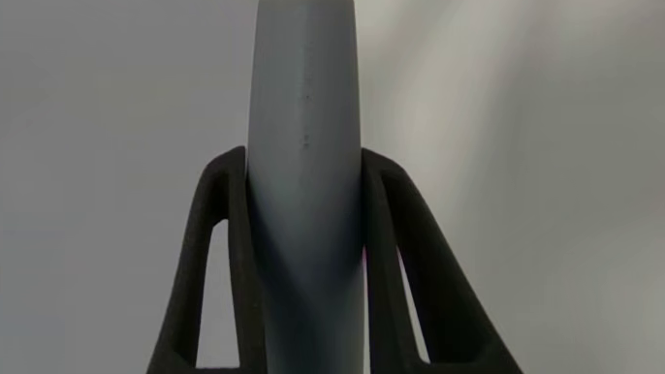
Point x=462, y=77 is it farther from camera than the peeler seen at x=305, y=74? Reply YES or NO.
YES
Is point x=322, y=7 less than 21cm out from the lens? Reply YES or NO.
YES
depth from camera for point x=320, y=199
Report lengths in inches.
4.5in
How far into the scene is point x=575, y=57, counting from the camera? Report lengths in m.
0.181m
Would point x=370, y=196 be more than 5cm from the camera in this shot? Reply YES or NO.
YES
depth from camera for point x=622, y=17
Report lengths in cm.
17.2cm
